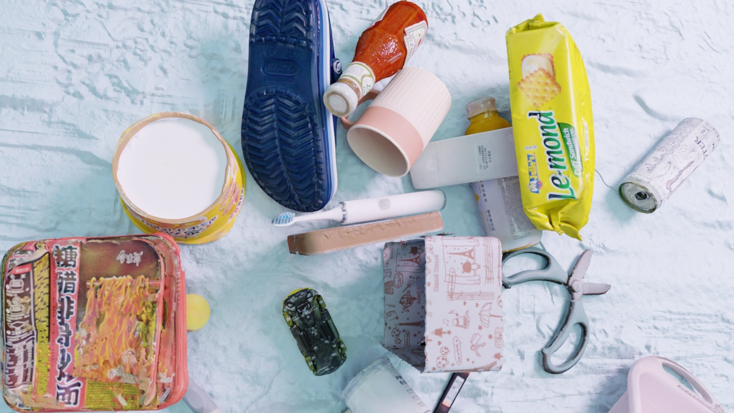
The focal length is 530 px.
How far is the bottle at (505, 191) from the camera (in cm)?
65.0
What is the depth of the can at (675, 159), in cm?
71.4
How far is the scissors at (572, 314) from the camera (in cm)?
67.6
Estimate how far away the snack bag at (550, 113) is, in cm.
60.7
